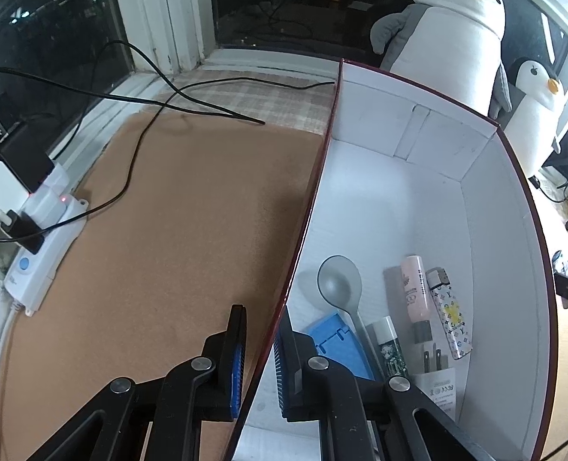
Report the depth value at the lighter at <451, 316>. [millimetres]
About 186 mm

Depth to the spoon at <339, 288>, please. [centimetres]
About 19.7 cm

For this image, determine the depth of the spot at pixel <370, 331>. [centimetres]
About 18.0 cm

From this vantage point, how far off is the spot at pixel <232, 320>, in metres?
About 0.101 m

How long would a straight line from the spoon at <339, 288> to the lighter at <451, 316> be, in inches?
About 4.2 in

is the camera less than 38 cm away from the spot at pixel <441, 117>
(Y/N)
Y

